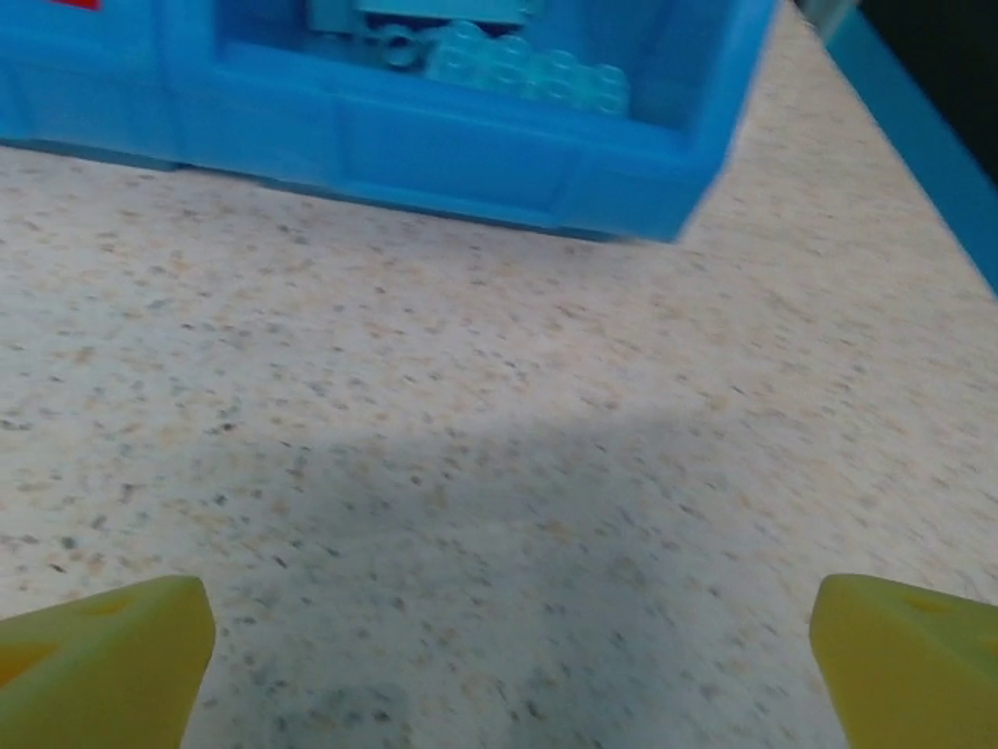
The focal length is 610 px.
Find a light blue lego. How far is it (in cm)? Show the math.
Position in the image: (470, 58)
Edges: (436, 48), (629, 86)
Size in the image = sqrt((629 - 436)^2 + (86 - 48)^2) = 197 px
Real size ≈ 6.4 cm
Distance = focal length * real size / size in the image = 610 * 6.4 / 197 = 19.8 cm
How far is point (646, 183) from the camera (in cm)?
17.9
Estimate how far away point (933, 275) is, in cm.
26.7
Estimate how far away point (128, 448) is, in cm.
15.4
